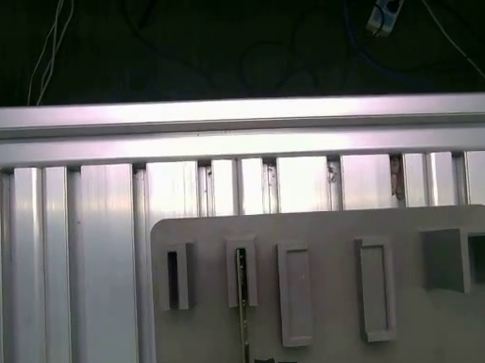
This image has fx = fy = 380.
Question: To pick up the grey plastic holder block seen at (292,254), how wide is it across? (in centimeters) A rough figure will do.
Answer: About 2cm, judging by the image.

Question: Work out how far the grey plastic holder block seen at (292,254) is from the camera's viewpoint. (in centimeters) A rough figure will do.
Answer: Depth: 21cm.

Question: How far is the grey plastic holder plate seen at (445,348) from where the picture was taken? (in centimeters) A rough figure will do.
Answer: Its depth is about 22cm.

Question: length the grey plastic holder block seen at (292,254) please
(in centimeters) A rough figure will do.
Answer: Looks like 6cm.

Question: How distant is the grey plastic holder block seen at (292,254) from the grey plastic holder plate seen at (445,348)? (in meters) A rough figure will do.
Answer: About 0.11m, straight-line.

